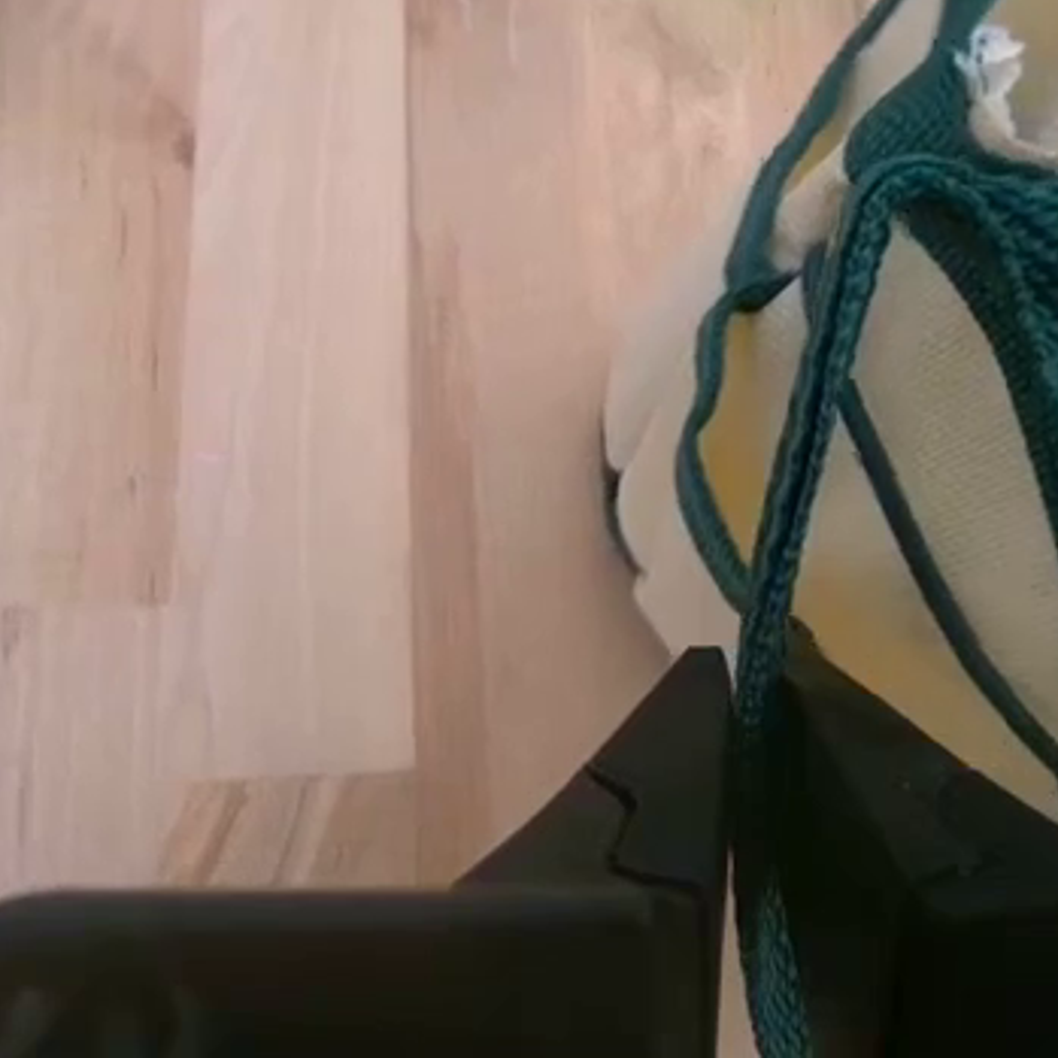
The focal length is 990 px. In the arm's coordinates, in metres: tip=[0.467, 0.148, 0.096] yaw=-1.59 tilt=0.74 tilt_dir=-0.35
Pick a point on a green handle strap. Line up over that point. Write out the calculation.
Green handle strap: pixel (765, 723)
Going straight down, the gripper lands at: (569, 764)
Gap right in the image ≈ -0.005 m (measured parallel to the ground, though from here the point appears right of the landing spot)
Gap up in the image ≈ -0.006 m (measured parallel to the ground, though from here the point appears above the landing spot)
Image right, in the arm's axes = (cos(yaw), sin(yaw)) = (cos(-1.59), sin(-1.59)) = (-0.019, -1.000)
Image up, in the arm's axes = (-sin(yaw), cos(yaw)) = (1.000, -0.019)
Move = gap right * image right + gap up * image up = -0.005 * (-0.019, -1.000) + (-0.006) * (1.000, -0.019) = (-0.006, 0.005) m
New position = tip + move = (0.467, 0.148) + (-0.006, 0.005) = (0.461, 0.153) m
Distance to move = sqrt((-0.006)^2 + 0.005^2) = 0.008 m
Lined up to begin with (within 0.02 m)? 0.008 < 0.02, so yes
